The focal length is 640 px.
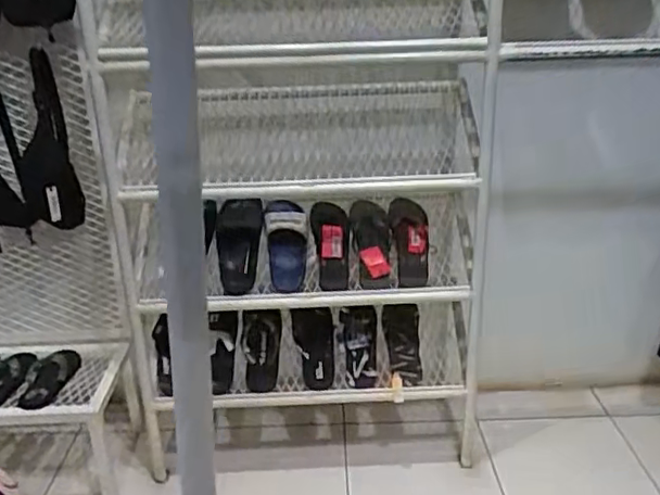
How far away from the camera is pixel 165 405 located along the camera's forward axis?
164.4cm

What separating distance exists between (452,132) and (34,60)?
975 mm

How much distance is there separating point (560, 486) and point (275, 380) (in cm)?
78.2

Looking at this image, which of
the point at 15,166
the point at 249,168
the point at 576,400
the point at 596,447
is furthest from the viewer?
the point at 576,400

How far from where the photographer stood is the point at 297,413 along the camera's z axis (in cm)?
189.3

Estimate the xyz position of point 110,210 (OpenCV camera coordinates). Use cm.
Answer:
(-54.9, -9.3, 160.7)

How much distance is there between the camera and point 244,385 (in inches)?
64.95

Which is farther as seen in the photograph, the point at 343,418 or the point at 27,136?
the point at 343,418

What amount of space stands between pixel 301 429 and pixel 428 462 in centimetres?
38.2

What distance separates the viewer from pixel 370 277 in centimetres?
158.1

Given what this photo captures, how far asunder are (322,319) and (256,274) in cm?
22.2

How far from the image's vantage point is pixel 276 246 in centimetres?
158.3

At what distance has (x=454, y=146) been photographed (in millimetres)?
1536

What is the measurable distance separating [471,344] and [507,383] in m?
0.456

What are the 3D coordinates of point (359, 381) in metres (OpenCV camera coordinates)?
(0.076, 0.341, 1.637)

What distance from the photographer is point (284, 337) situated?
1.665 meters

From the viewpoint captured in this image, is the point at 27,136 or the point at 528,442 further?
the point at 528,442

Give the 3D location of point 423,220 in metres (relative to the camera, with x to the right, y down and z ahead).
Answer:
(0.246, -0.070, 1.689)

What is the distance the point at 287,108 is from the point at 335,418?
2.993ft

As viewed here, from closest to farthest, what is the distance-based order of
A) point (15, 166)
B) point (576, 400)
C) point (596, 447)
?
point (15, 166), point (596, 447), point (576, 400)

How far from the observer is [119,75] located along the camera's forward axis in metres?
1.480

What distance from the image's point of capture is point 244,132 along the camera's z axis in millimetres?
1522

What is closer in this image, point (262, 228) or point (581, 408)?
point (262, 228)
